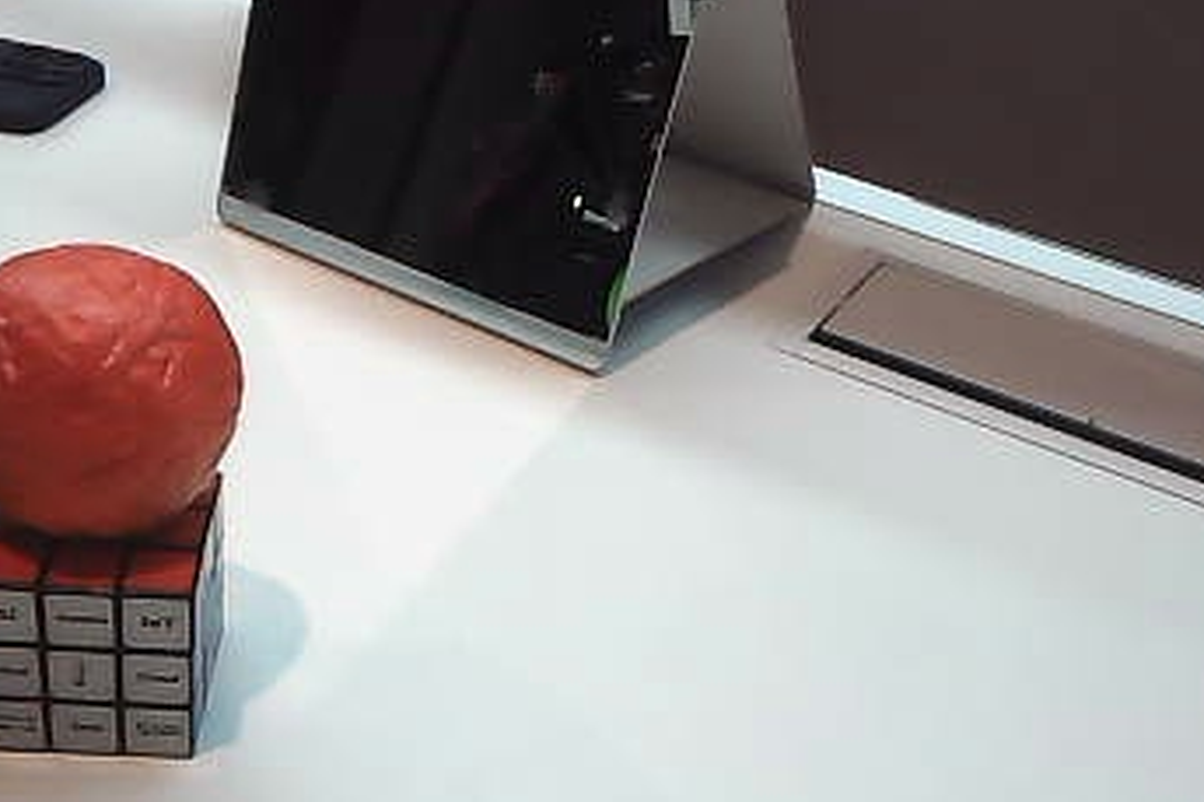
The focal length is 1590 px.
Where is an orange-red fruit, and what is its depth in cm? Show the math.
Pixel: (82, 369)
Edge pixels: (85, 246), (85, 534)
Apparent size = 534 - 246 = 288 px
Real size ≈ 7.2 cm
Distance = focal length * real size / apparent size = 1590 * 7.2 / 288 = 39.8 cm
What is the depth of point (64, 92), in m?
0.768
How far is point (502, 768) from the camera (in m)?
0.451
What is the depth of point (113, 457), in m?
0.389
